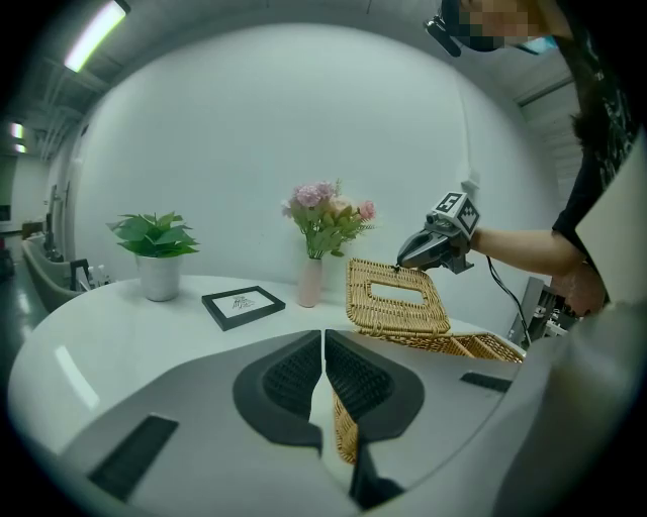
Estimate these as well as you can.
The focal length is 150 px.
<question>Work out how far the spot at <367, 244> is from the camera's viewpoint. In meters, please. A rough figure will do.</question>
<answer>approx. 0.53 meters</answer>
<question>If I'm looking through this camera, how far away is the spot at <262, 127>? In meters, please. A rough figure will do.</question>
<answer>approx. 0.44 meters</answer>
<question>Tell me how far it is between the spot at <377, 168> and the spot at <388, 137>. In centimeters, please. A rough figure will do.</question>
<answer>approx. 15 centimeters</answer>
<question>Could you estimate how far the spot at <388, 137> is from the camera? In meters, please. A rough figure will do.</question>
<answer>approx. 0.47 meters</answer>
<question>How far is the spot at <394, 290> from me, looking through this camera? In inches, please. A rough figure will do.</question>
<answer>approx. 22 inches</answer>
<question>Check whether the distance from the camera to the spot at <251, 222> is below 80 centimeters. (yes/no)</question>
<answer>yes</answer>
